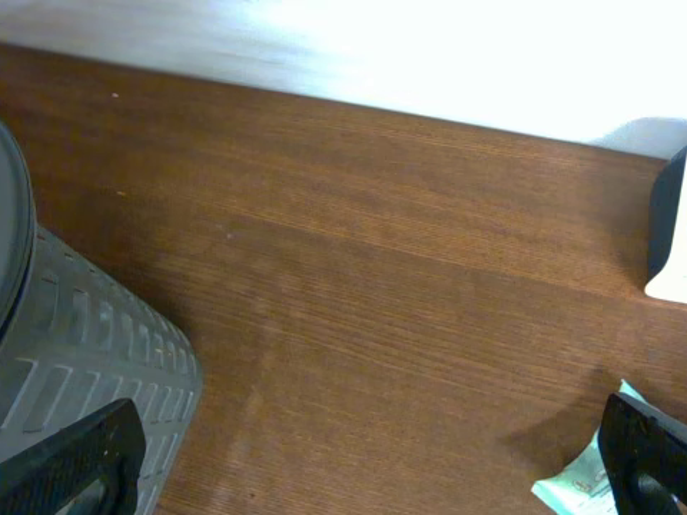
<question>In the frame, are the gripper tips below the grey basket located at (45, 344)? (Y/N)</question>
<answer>Y</answer>
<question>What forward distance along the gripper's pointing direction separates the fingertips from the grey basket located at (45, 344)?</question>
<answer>8.1 centimeters</answer>
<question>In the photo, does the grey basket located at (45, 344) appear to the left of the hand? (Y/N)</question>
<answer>Y</answer>
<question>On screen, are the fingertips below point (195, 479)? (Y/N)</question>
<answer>N</answer>
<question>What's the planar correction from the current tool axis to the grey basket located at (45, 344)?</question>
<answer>13.3 centimeters to the left; 4.1 centimeters down</answer>
